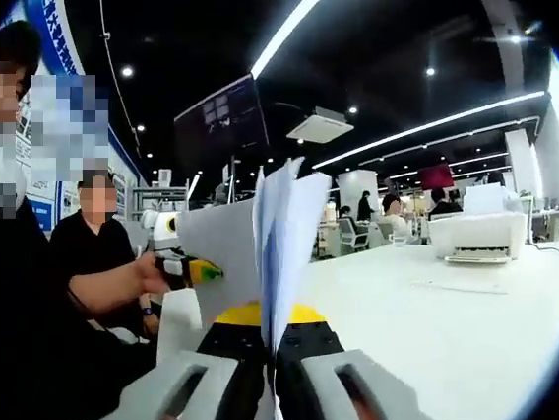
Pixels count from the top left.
Is point (349, 136) nearer to the point the photo was taken from than point (344, 92)?
Answer:
no
Compare the depth of point (309, 73) and point (324, 237); which is closer to the camera?
Answer:
point (309, 73)
I want to know how far point (350, 220) is from the camera. Round it.
Answer:
about 3.7 metres
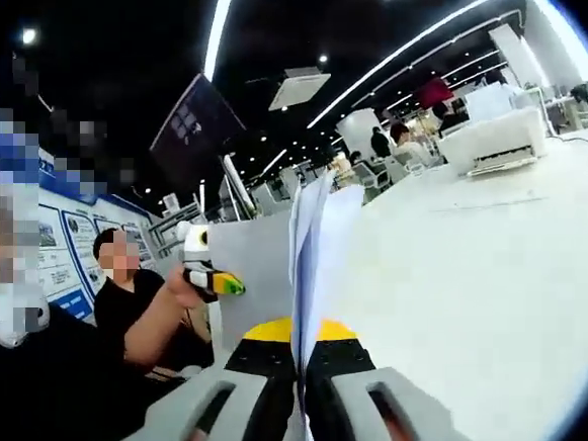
Is point (249, 302) nearer to the point the photo was taken from than point (262, 175)?
Answer:
yes
Compare the depth of point (122, 174) and point (466, 141); which is closer to the camera?
Answer:
point (466, 141)
I want to know how far point (233, 63) is from the camera. Round it.
Answer:
about 2.1 metres
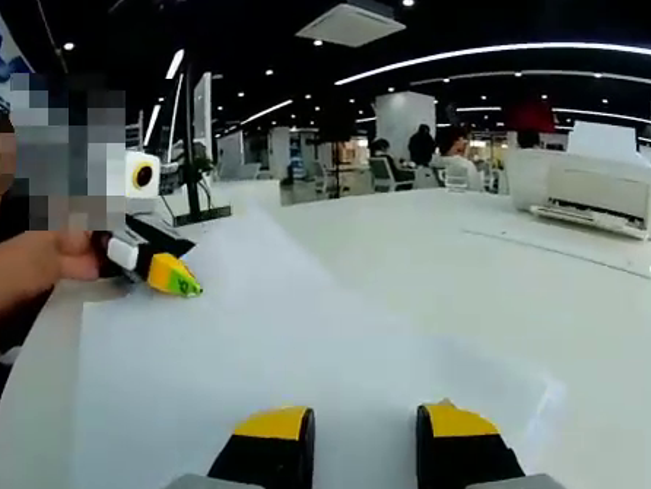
Is point (337, 413) nearer to the point the photo was taken from than the papers at (291, 352)?
Answer:
yes
Compare the depth of the white printer at (594, 193) and point (142, 253); which is closer to the camera?
Answer:
point (142, 253)
I want to know how far point (340, 27) is from the camera. Round it.
Answer:
about 2.8 metres
